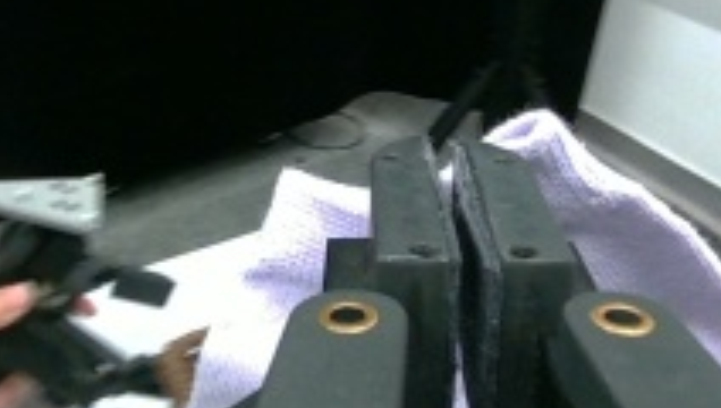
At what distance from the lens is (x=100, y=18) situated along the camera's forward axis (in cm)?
142.4

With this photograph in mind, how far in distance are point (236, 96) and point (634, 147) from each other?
96.2 cm

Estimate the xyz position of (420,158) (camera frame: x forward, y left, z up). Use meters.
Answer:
(0.109, -0.009, 0.007)

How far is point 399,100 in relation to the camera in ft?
6.856

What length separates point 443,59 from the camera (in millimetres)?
1839

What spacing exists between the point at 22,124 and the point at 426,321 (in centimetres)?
154.5

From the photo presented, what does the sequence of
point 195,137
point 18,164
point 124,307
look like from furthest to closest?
point 195,137, point 18,164, point 124,307

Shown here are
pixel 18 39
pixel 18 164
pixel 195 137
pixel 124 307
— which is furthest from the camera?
pixel 195 137

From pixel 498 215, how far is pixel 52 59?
1492 mm

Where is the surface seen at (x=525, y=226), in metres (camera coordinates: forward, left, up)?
(0.085, -0.019, -0.002)

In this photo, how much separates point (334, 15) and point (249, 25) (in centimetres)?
22.0

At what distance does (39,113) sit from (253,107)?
47.6cm

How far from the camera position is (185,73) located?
1.596 meters

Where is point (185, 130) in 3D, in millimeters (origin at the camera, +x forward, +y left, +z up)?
(1677, 395, 167)

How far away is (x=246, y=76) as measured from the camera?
1684 mm

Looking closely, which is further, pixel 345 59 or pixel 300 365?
pixel 345 59

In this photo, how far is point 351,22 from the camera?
1.762 meters

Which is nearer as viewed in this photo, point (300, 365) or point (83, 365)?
point (300, 365)

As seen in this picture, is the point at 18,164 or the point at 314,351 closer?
the point at 314,351

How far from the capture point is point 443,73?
186.2 centimetres

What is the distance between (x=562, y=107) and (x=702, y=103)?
30.0cm

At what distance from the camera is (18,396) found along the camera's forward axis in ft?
1.427

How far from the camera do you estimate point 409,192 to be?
95 mm
